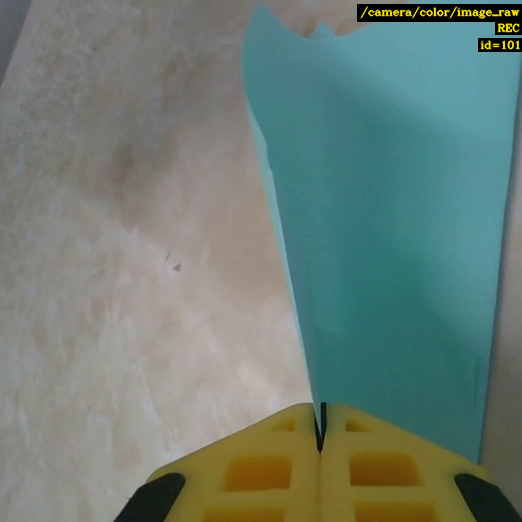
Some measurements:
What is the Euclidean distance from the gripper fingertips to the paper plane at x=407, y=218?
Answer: The separation between the fingertips and the paper plane at x=407, y=218 measures 56 mm.
